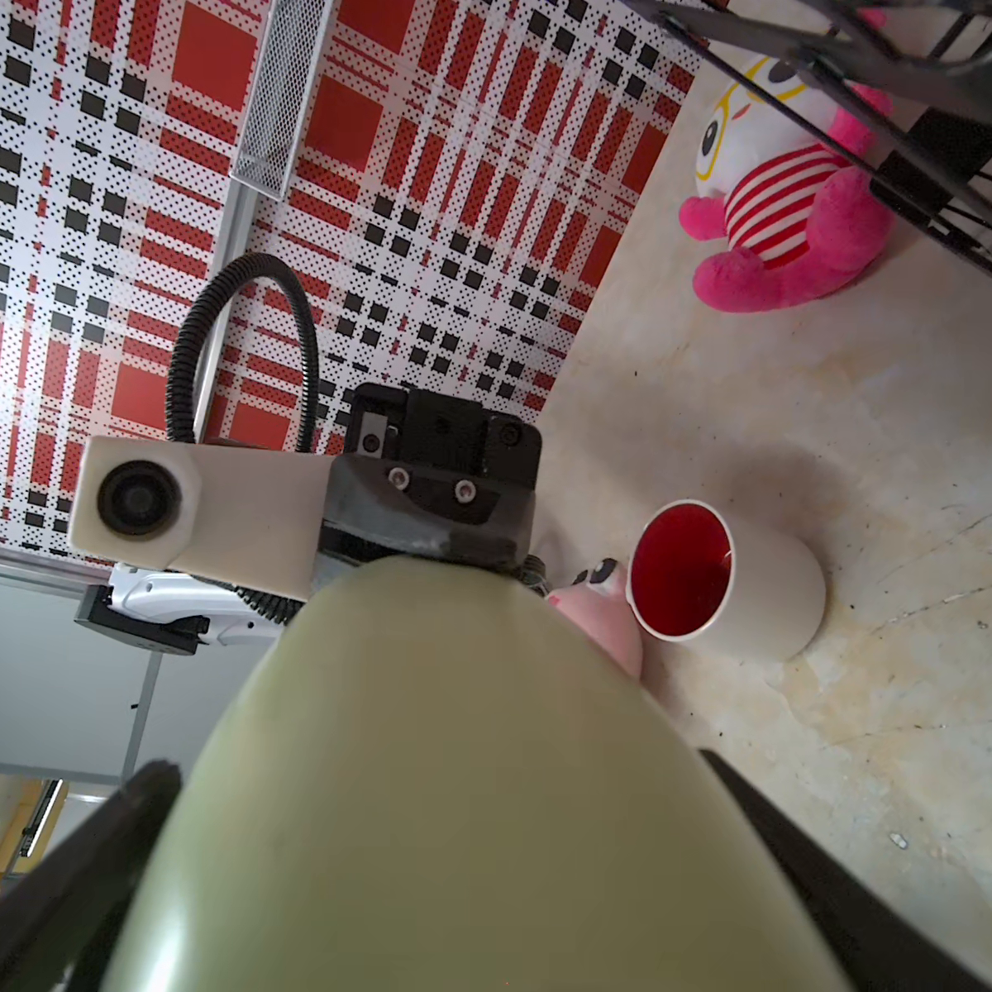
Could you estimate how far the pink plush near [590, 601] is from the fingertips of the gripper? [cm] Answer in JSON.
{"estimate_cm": 36.5}
